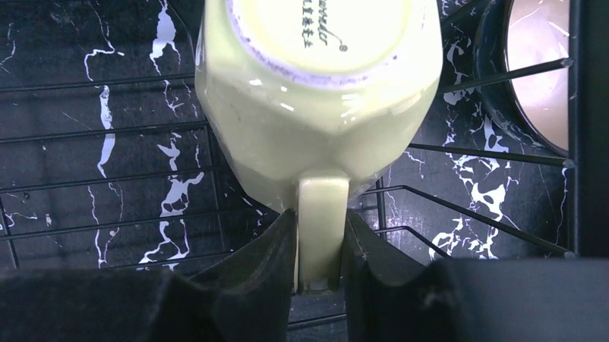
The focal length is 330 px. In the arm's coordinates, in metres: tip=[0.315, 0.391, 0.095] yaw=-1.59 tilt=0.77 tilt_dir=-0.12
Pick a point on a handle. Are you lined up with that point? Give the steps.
Handle: pixel (323, 187)
Spot straight below the gripper: (318, 216)
Gap right in the image ≈ -0.002 m
Gap up in the image ≈ 0.019 m
Image right, in the arm's axes = (cos(yaw), sin(yaw)) = (cos(-1.59), sin(-1.59)) = (-0.019, -1.000)
Image up, in the arm's axes = (-sin(yaw), cos(yaw)) = (1.000, -0.019)
Move = gap right * image right + gap up * image up = -0.002 * (-0.019, -1.000) + 0.019 * (1.000, -0.019) = (0.019, 0.002) m
New position = tip + move = (0.315, 0.391) + (0.019, 0.002) = (0.334, 0.393) m
Length of the move = sqrt(0.019^2 + 0.002^2) = 0.019 m
Lined up (within 0.02 m)? 0.019 < 0.02, so yes
